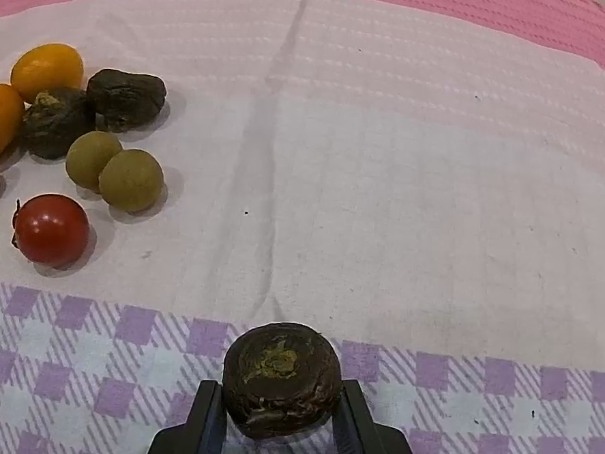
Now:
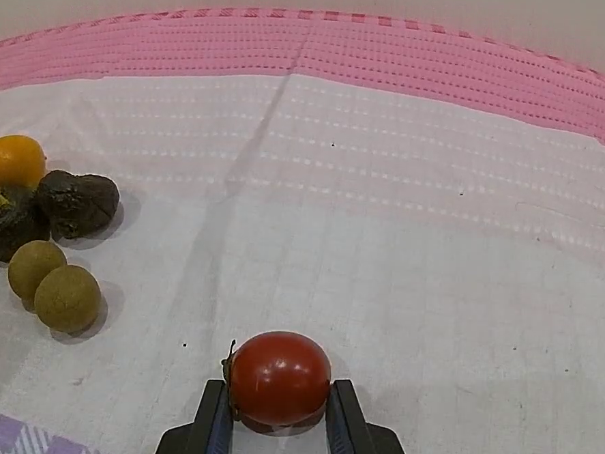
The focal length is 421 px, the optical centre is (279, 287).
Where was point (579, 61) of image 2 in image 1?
out of view
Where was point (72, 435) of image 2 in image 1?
[144, 303]
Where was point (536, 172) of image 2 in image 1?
[543, 87]
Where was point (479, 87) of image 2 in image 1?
[488, 9]
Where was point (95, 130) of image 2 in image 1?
[127, 39]
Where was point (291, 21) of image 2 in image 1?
out of view
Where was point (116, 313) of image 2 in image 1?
[177, 193]
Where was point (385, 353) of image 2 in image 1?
[424, 224]
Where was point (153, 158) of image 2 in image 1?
[191, 61]
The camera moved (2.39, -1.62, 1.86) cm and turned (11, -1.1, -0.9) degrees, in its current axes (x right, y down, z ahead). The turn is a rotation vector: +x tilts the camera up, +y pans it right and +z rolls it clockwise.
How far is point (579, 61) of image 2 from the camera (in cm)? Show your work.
In image 1: out of view, so can't triangulate
Depth ≈ 31.3 cm
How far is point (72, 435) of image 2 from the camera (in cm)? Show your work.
In image 1: (144, 303)
Lens distortion: too large to triangulate
Depth ≈ 12.1 cm
